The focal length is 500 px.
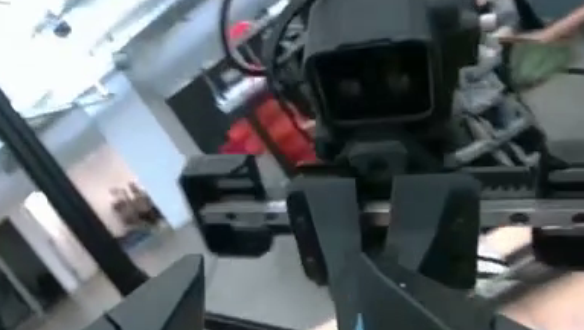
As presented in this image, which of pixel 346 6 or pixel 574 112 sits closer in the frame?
pixel 346 6

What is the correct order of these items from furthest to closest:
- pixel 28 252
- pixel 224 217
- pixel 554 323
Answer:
pixel 28 252 → pixel 554 323 → pixel 224 217

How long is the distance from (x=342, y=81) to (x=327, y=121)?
2.2 centimetres

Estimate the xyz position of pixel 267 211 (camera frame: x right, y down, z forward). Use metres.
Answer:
(-0.012, 0.022, 0.227)

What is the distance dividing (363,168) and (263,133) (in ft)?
8.400

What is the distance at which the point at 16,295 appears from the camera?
4.509 meters

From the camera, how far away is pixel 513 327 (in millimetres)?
73

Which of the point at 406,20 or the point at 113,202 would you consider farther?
the point at 113,202

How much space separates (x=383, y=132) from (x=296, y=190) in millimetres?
47

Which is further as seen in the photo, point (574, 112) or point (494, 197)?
point (574, 112)

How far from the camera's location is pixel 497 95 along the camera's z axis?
7.106ft

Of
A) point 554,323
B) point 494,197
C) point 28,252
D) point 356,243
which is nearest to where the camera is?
point 356,243

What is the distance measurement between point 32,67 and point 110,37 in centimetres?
77.8

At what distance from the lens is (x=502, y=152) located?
2229 millimetres

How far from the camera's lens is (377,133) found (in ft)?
0.714

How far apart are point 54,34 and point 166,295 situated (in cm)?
464.1

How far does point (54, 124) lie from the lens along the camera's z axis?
4794 millimetres

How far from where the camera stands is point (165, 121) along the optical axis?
487.2 cm

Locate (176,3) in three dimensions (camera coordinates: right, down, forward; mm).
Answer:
(-1121, -1543, 4711)

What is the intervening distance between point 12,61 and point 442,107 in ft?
15.176

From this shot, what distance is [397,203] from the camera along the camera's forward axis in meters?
0.188

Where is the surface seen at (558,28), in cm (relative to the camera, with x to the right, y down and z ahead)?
(100.6, -51.7, 203.3)

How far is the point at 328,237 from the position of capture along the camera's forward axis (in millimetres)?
188
